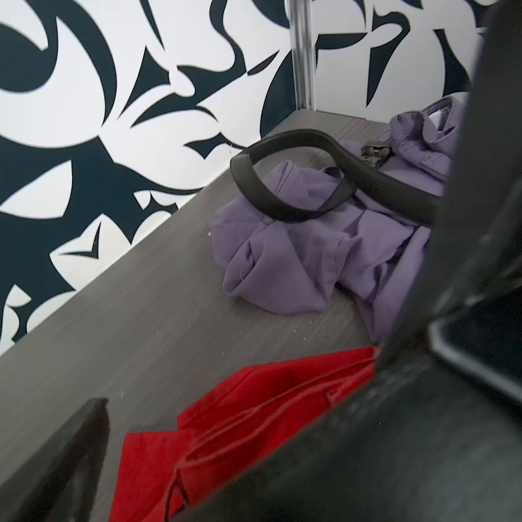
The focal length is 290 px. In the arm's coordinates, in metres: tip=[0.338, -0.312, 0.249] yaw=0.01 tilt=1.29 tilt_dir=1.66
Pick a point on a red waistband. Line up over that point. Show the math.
Red waistband: pixel (223, 434)
Where the gripper would land: (292, 517)
Offset right in the image ~ 0.006 m (measured parallel to the ground, though from here the point appears left of the landing spot)
Offset up in the image ~ -0.010 m (measured parallel to the ground, though from here the point appears above the landing spot)
Image right, in the arm's axes = (cos(yaw), sin(yaw)) = (cos(0.01), sin(0.01)) = (1.000, 0.010)
Image up, in the arm's axes = (-sin(yaw), cos(yaw)) = (-0.010, 1.000)
Move = offset right * image right + offset up * image up = 0.006 * (1.000, 0.010) + (-0.010) * (-0.010, 1.000) = (0.006, -0.010) m
Target = tip + move = (0.338, -0.312) + (0.006, -0.010) = (0.344, -0.322) m
Distance to move = sqrt(0.006**2 + (-0.010)**2) = 0.012 m
Lined up before moving (within 0.02 m)? 0.012 < 0.02, so yes
